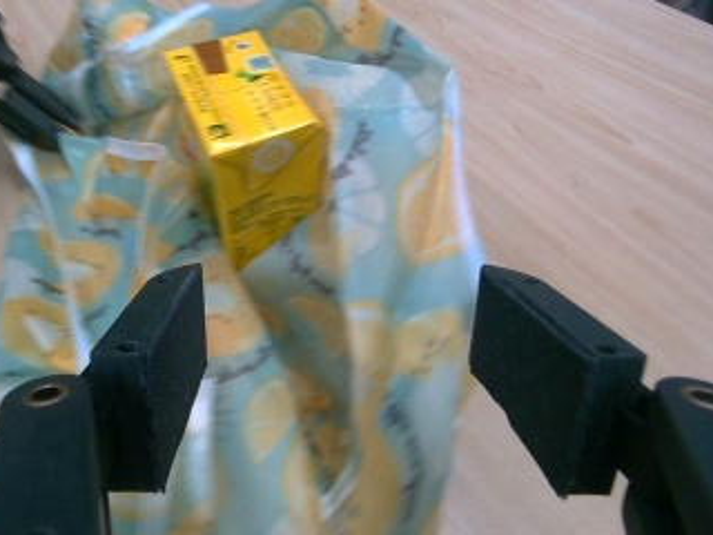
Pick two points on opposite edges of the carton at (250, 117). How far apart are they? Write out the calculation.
True size ≈ 7.9 cm
Opposite edges: (225, 37), (287, 230)
Size in the image = sqrt((287 - 225)^2 + (230 - 37)^2) = 203 px
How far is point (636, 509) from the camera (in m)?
0.066
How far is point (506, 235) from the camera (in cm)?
27.3
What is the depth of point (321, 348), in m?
0.189
